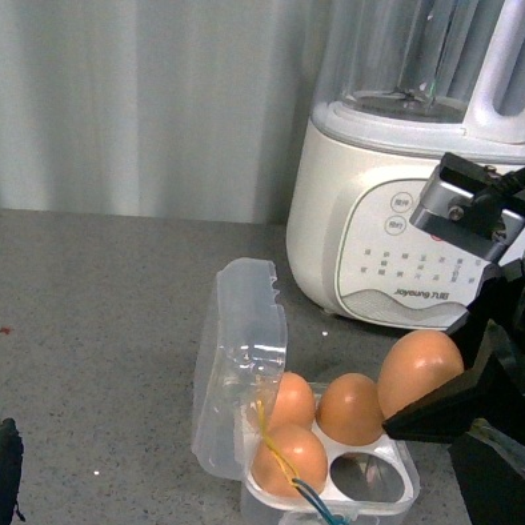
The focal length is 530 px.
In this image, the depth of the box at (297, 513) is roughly 11.3 in.
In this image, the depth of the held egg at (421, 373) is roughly 10.4 in.
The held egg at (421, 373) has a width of 1.8 in.
